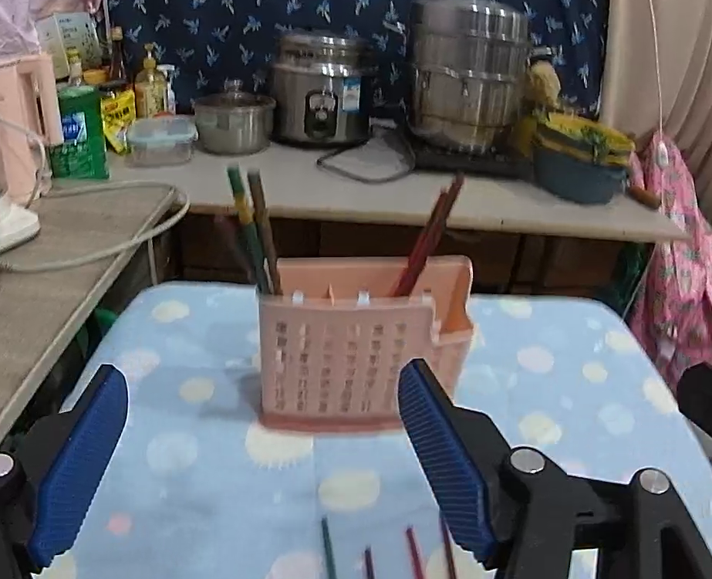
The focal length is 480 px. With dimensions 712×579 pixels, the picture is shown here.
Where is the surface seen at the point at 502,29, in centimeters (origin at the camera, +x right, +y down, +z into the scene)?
(32.2, -50.6, 82.9)

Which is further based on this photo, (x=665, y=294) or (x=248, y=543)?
(x=665, y=294)

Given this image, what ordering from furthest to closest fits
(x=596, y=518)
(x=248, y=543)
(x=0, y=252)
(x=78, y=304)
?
(x=0, y=252)
(x=78, y=304)
(x=248, y=543)
(x=596, y=518)

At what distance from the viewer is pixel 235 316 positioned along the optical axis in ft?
1.866

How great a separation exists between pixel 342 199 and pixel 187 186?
28.6cm

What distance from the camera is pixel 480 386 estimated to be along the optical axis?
500mm

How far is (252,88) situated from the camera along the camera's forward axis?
1.238 m

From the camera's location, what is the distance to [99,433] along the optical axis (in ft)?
0.300

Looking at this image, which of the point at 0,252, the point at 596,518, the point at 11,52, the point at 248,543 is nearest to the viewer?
the point at 596,518

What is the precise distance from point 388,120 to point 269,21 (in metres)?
0.439

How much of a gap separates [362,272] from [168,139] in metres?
0.648

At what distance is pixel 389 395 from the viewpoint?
1.373 feet

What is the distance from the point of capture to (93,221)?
610mm

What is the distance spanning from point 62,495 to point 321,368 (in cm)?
32.4

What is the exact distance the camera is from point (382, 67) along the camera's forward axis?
1.205m

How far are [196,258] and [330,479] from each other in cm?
67.2

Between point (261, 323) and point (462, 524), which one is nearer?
point (462, 524)

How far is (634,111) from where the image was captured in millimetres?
1127

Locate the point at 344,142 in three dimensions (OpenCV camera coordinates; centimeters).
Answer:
(-2.0, -33.3, 104.8)

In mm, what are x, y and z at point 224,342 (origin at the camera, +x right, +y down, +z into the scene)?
(-148, 62, 525)

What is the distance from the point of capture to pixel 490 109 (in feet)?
3.028

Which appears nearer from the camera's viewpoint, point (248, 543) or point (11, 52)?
point (248, 543)

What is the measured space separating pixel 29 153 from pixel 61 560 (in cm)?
62.6
